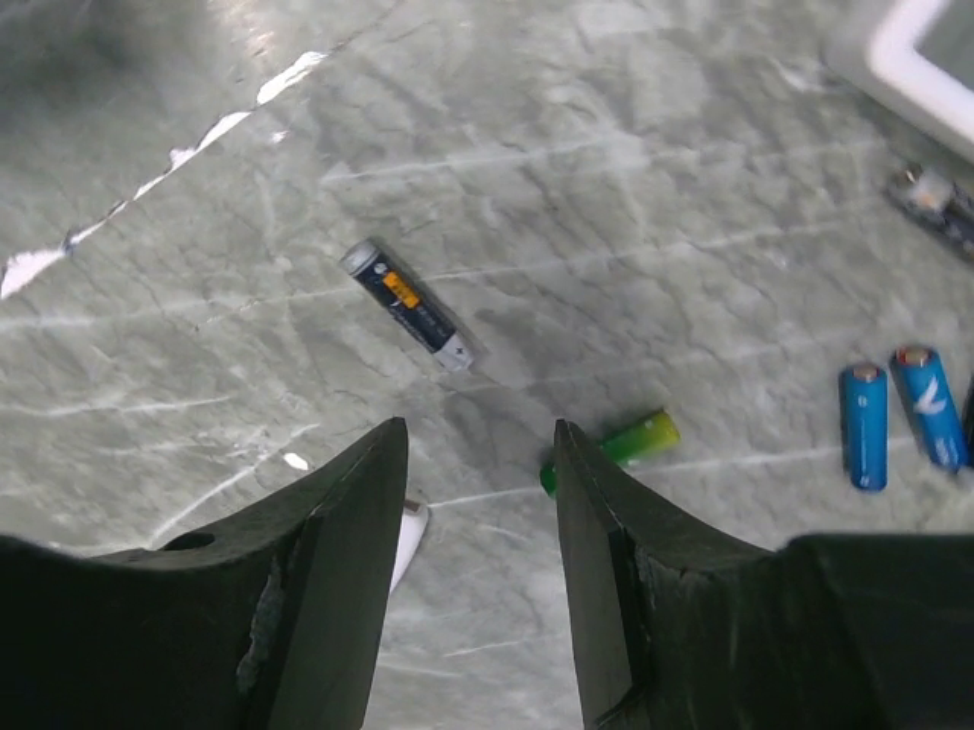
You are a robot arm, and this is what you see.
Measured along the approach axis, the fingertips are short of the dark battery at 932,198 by 3.9 centimeters.
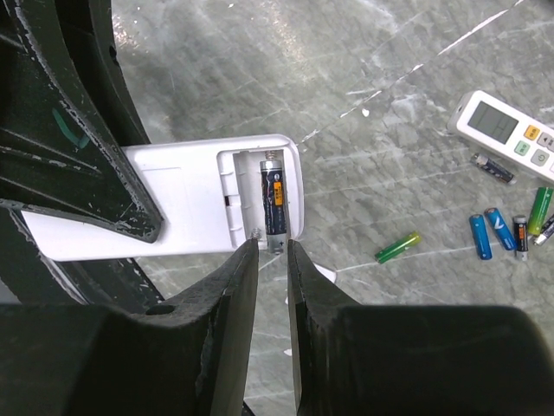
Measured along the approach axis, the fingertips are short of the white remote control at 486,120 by 15.2 centimeters.
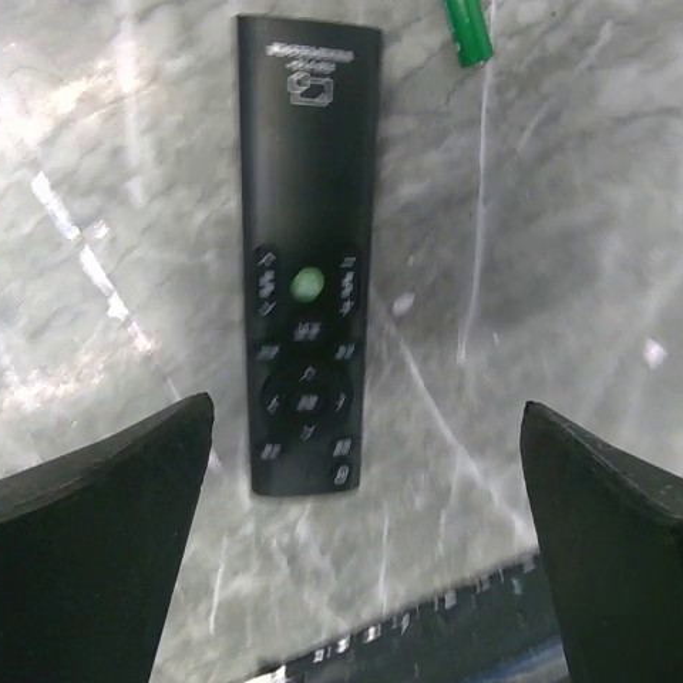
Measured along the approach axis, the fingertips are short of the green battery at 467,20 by 8.9 centimeters.
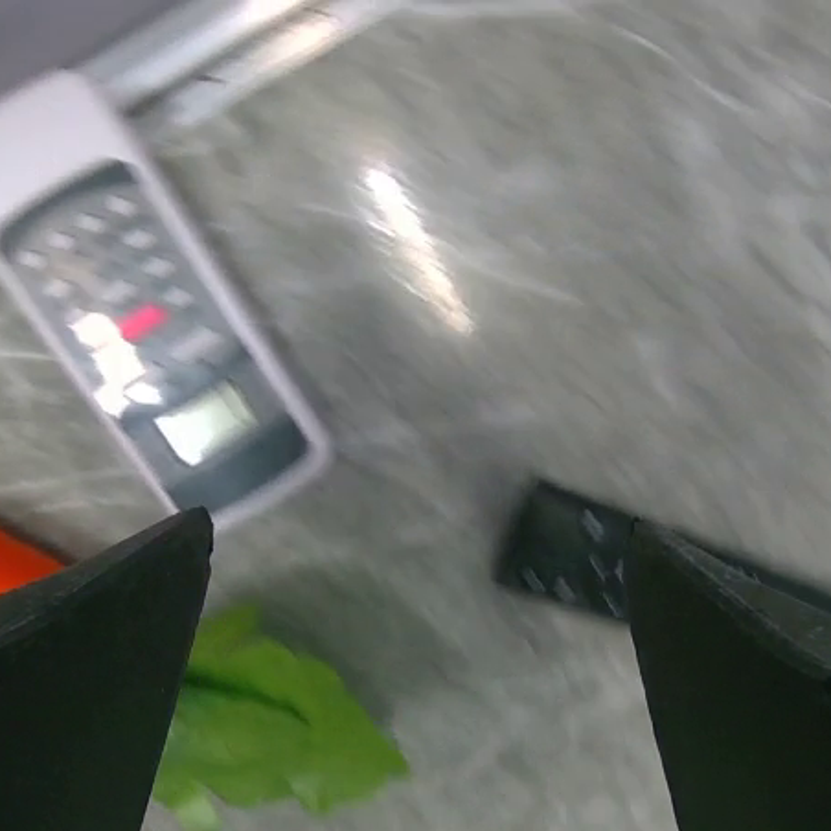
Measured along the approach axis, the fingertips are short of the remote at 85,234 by 9.2 centimeters.
